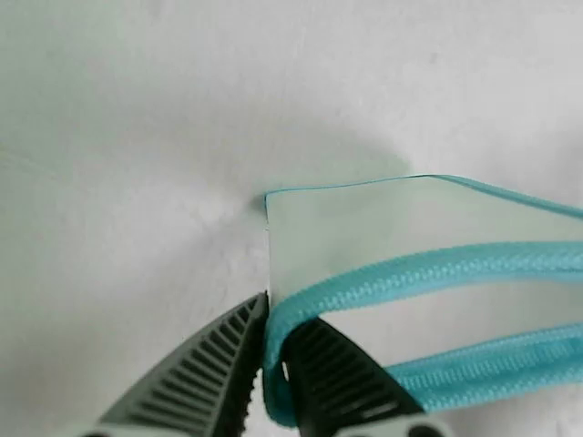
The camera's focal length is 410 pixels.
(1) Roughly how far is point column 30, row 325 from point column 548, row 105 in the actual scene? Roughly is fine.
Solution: Around 402 mm.
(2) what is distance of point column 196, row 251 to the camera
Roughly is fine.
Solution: 286 mm or so.
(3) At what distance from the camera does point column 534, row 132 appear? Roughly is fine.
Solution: I'd say 308 mm.
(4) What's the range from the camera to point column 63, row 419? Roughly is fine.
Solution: The camera is 272 mm from point column 63, row 419.
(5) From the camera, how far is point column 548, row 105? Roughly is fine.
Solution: 311 mm.
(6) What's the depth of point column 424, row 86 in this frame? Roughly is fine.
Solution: 305 mm or so.
